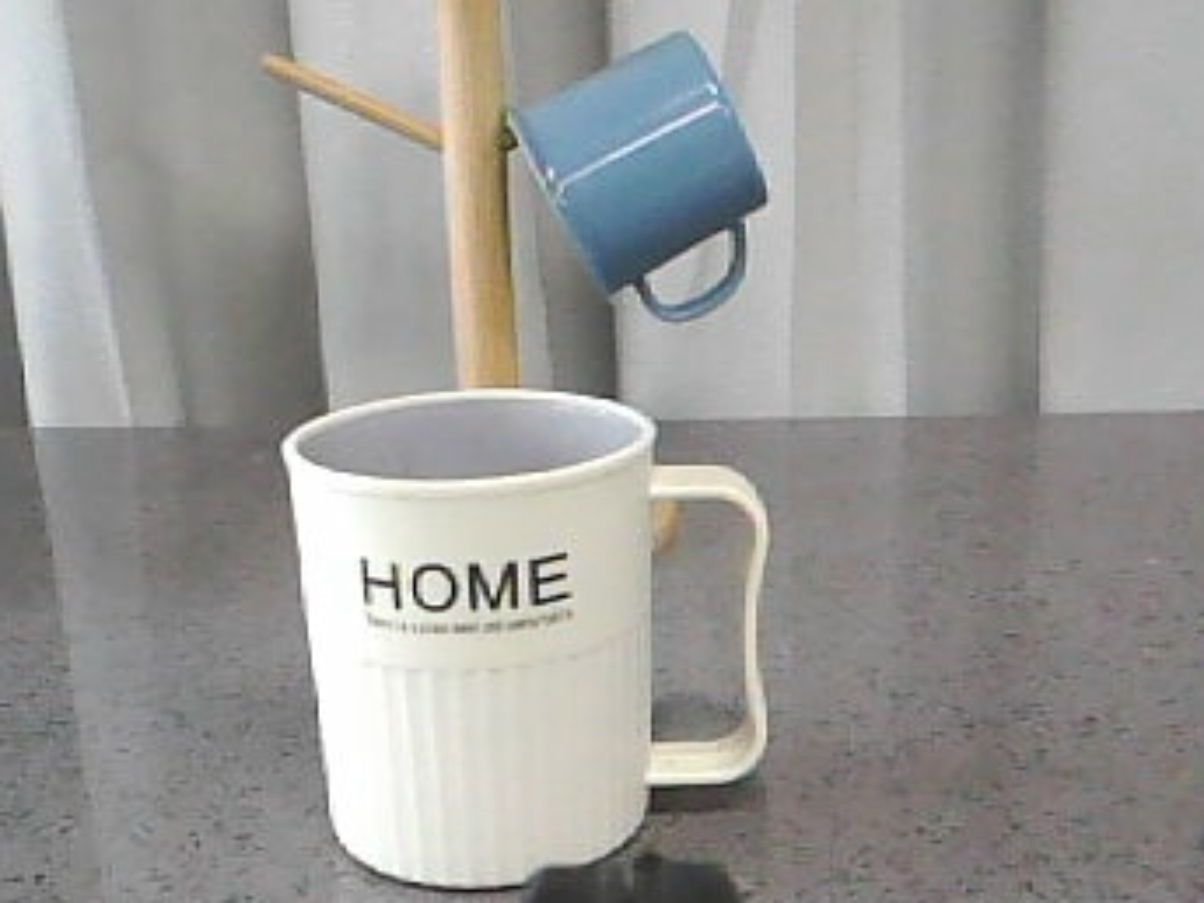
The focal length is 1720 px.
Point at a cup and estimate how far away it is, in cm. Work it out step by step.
Location: (645, 166)
Edges: (573, 229), (748, 141)
Span in pixels = sqrt((748 - 573)**2 + (229 - 141)**2) = 196 px
Real span ~ 6.5 cm
Depth = focal length * real span / span in pixels = 1720 * 6.5 / 196 = 57.0 cm
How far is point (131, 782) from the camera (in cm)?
44.4
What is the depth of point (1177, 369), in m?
0.740
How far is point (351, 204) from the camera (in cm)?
75.0
